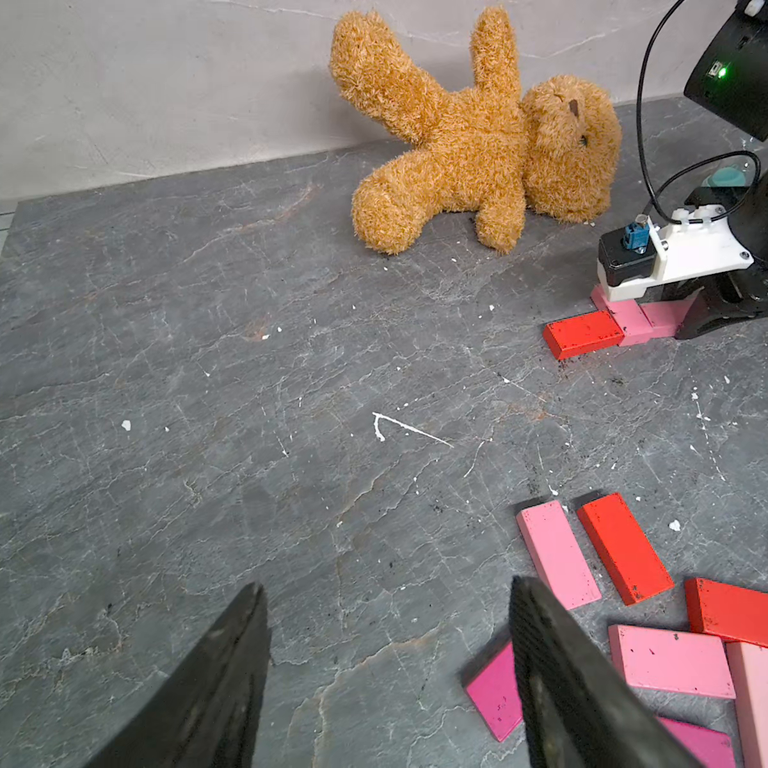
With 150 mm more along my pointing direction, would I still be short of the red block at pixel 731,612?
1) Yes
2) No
2

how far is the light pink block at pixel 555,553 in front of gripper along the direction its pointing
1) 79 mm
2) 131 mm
2

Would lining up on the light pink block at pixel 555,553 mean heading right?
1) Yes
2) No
1

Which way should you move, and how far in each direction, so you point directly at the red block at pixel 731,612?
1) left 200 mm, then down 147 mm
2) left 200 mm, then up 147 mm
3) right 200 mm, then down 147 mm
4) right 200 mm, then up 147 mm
3

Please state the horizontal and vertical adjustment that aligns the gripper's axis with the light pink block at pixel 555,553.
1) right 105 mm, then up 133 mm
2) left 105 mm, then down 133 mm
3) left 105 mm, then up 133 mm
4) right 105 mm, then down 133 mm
4

